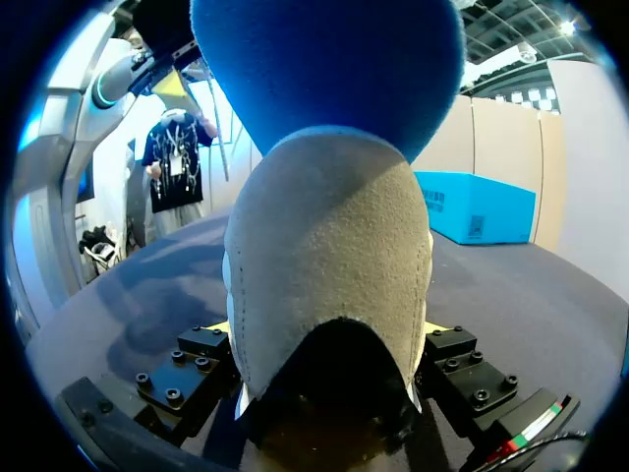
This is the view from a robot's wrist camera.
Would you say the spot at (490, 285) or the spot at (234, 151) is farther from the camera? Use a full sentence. Of the spot at (490, 285) and the spot at (234, 151), the one with the larger depth is the spot at (234, 151).
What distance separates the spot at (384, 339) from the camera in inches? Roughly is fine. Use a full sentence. Measured from the camera, the spot at (384, 339) is 2 inches away.
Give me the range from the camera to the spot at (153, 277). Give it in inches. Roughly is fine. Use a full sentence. From where the picture was taken, the spot at (153, 277) is about 8 inches away.
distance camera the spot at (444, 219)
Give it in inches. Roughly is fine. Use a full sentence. The spot at (444, 219) has a depth from the camera of 16 inches.
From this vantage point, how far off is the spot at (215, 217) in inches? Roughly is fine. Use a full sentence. The camera depth at the spot at (215, 217) is 21 inches.
